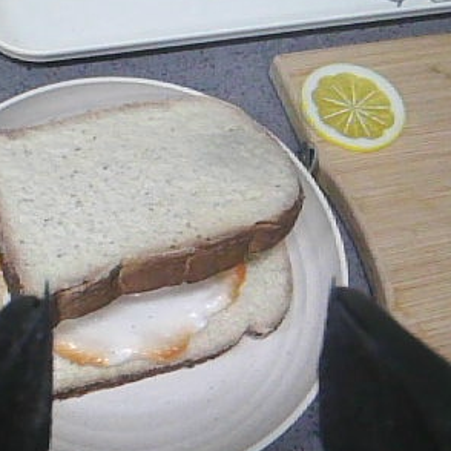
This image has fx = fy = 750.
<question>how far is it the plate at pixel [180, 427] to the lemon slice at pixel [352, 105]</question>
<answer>about 19.5 cm</answer>
